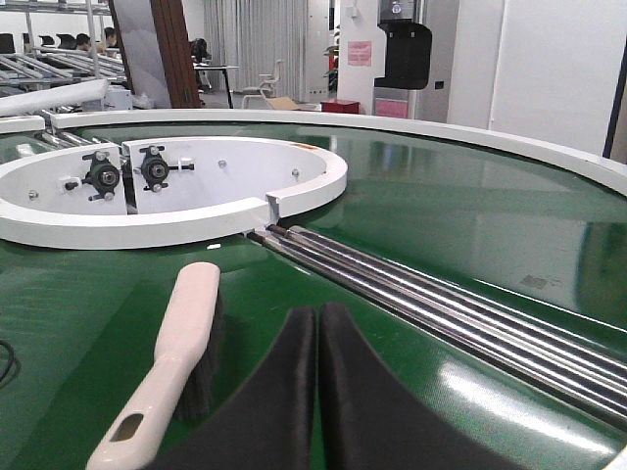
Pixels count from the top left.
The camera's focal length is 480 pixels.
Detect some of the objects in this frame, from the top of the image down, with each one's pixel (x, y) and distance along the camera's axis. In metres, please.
black valve knob: [154, 169], 1.097 m
silver metal rod: [518, 326], 0.463 m
silver metal rod: [589, 393], 0.374 m

